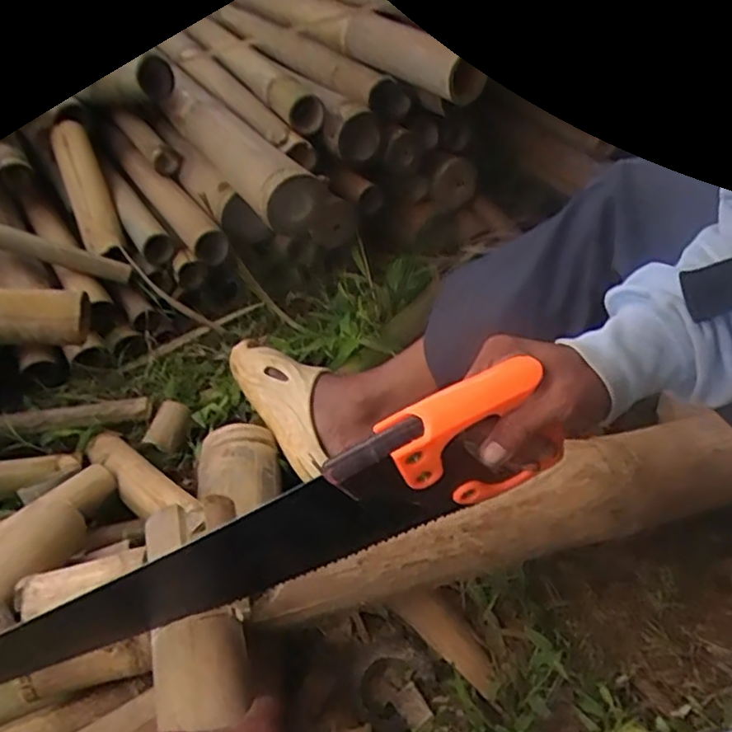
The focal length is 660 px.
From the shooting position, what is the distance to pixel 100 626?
1.411 ft

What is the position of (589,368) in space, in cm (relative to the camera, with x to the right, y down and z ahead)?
(14.2, 0.2, 41.9)

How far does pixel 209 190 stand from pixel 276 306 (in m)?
0.193

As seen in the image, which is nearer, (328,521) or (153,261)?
(328,521)

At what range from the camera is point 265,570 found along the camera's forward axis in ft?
1.461

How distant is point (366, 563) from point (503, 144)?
0.857 metres

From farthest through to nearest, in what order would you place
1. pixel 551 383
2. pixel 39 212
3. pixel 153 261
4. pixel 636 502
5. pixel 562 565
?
1. pixel 39 212
2. pixel 153 261
3. pixel 562 565
4. pixel 636 502
5. pixel 551 383

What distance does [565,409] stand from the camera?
1.302ft

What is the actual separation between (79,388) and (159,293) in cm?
17.8

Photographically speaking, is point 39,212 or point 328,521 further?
point 39,212

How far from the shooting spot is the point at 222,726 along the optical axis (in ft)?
1.372

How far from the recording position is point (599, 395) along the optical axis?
417 millimetres

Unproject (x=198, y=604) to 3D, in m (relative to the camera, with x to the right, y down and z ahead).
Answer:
(-0.115, 0.163, 0.450)

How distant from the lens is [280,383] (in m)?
0.769

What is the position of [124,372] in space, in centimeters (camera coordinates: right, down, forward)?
(-34.5, 0.9, 93.9)

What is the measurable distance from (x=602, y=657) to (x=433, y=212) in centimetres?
75.3

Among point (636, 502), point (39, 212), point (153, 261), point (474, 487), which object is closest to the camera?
point (474, 487)

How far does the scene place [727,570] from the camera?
2.128ft

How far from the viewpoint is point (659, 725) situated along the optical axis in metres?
0.542

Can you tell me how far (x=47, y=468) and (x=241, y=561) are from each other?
45.6 centimetres

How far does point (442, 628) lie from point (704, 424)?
309 millimetres

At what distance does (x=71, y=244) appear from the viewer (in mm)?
1065

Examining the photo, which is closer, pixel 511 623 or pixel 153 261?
pixel 511 623
